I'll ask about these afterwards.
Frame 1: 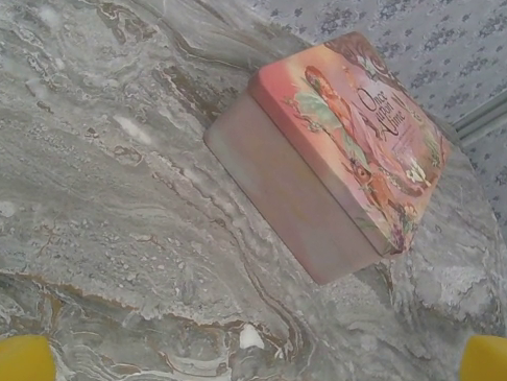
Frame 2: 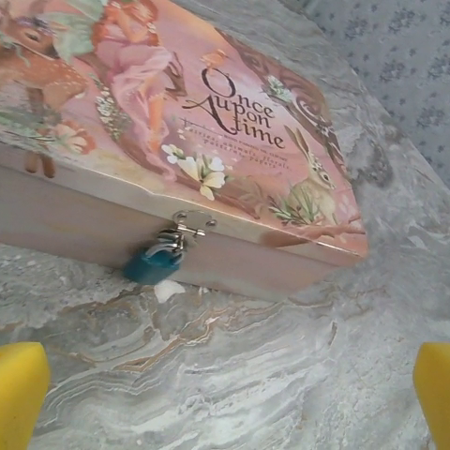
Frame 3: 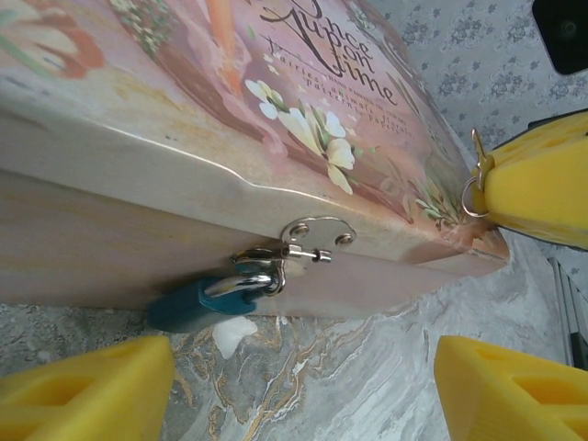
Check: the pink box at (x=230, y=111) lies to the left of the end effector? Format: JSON {"value": true}
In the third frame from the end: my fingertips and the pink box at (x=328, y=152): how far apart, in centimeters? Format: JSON {"value_cm": 23.2}
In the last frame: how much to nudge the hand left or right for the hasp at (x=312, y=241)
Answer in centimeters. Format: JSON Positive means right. {"right_cm": 0.3}
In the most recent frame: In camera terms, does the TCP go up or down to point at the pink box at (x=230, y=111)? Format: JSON {"value": "up"}
